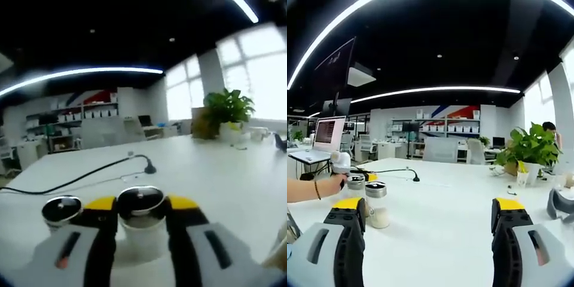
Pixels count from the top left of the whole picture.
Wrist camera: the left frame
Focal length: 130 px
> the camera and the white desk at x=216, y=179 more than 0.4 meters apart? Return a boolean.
false
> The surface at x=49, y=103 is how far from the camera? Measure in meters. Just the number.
3.693
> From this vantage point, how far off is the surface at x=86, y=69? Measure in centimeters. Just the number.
275.0
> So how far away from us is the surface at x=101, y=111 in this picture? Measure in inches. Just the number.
180.6
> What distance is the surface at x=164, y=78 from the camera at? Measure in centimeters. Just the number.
401.5
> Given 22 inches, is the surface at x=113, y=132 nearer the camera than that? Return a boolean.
false
